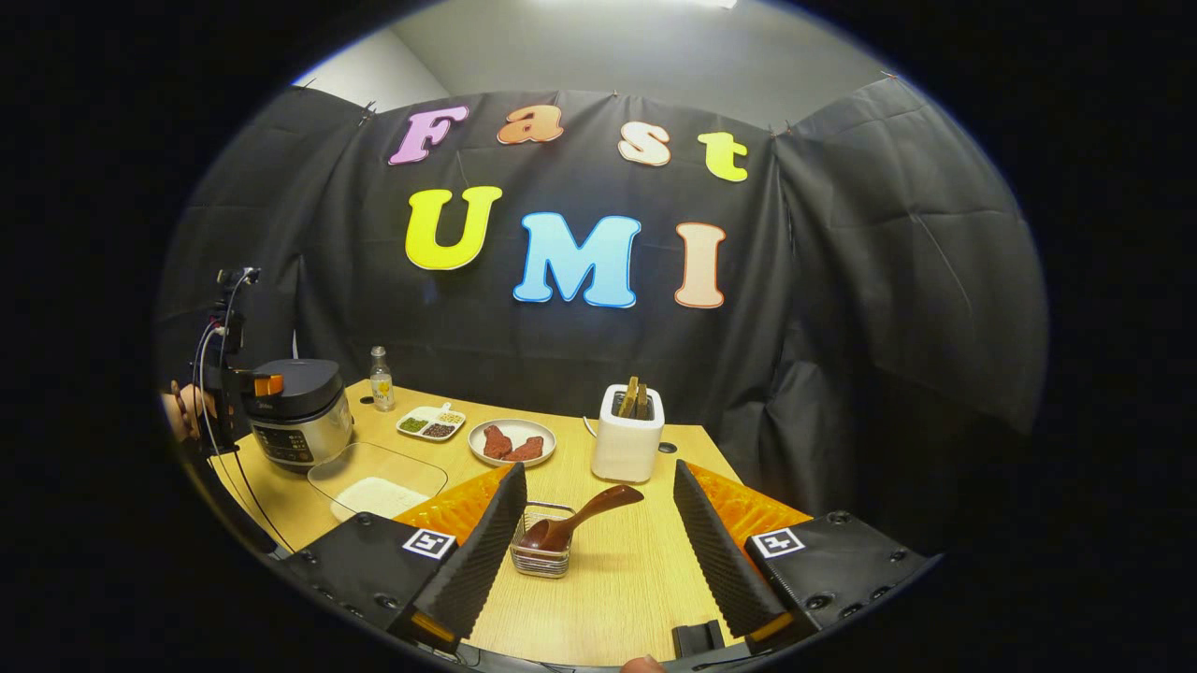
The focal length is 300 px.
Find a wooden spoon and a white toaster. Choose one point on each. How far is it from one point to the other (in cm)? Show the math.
Wooden spoon: pixel (575, 522), depth ≈ 25.5 cm
White toaster: pixel (627, 447), depth ≈ 51.0 cm
Difference across the image ≈ 7.4 cm
Depth difference = 51.0 − 25.5 = 25.5 cm
Straight-line distance = √(difference across the image² + depth difference²) = √(7.4² + 25.5²) = 26.6 cm
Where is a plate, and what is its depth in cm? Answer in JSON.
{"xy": [517, 436], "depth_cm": 67.1}
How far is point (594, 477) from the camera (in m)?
0.55
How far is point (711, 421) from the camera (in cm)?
92.0
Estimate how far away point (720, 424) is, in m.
0.91
